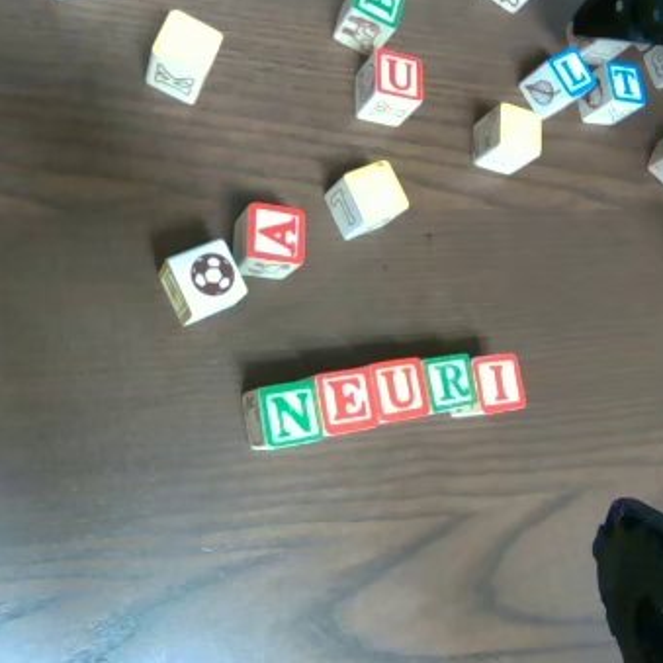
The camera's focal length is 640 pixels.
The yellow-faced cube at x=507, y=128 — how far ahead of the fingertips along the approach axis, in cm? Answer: 32.5
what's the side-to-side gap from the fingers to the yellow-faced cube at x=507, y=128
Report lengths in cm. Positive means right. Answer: 13.5
